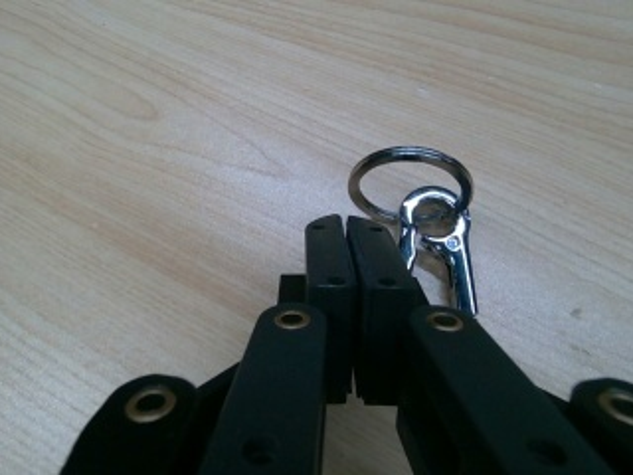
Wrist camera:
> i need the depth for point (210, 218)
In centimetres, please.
Around 12.2 cm
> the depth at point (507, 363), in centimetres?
Around 6.3 cm
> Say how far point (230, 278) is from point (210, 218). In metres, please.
Around 0.019 m
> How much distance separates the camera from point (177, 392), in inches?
Around 2.3 in
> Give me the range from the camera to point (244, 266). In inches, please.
Around 4.5 in
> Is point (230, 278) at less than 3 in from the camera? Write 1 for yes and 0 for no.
0
